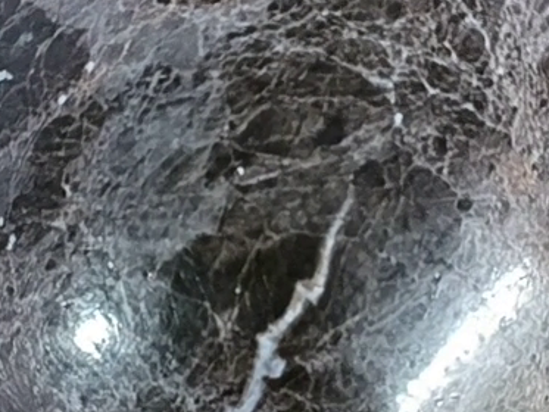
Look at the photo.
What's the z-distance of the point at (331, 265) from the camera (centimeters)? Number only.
10

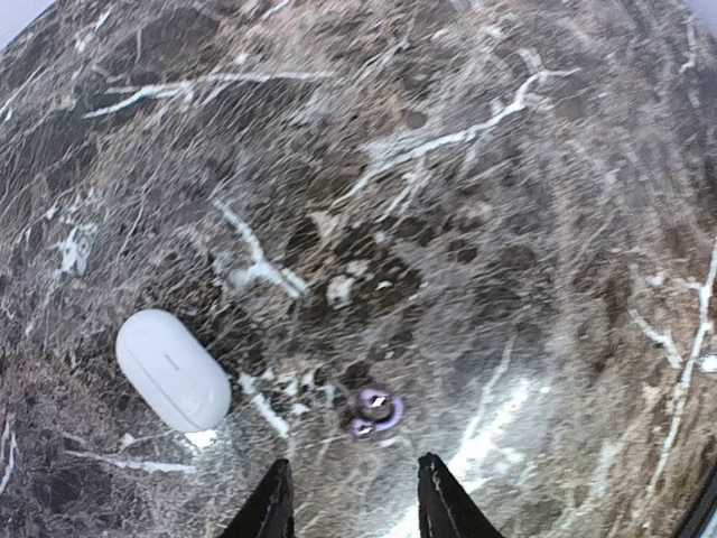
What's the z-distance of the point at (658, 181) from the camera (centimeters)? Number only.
23

